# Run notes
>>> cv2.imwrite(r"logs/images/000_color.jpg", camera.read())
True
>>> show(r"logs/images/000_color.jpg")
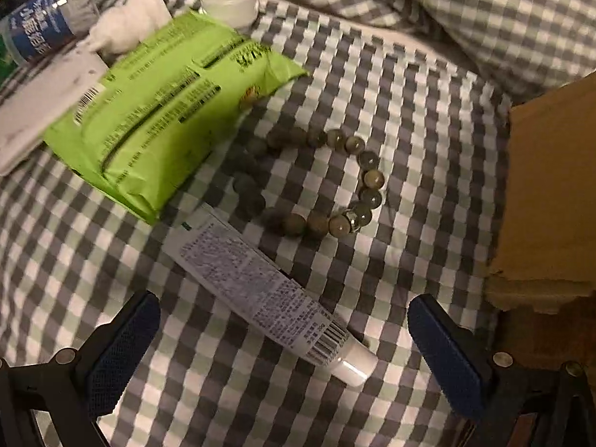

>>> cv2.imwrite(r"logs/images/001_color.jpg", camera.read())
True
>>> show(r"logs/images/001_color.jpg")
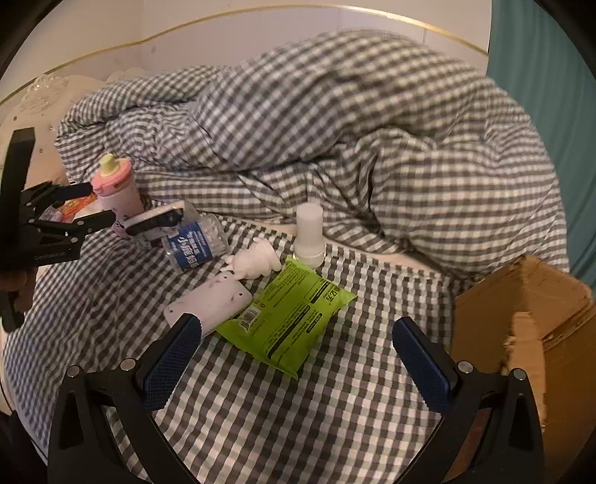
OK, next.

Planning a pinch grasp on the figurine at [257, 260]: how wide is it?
2.5 inches
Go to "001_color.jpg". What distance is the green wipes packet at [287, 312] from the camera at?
9.6 inches
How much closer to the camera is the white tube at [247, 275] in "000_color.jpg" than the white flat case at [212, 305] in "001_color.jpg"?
4.6 inches
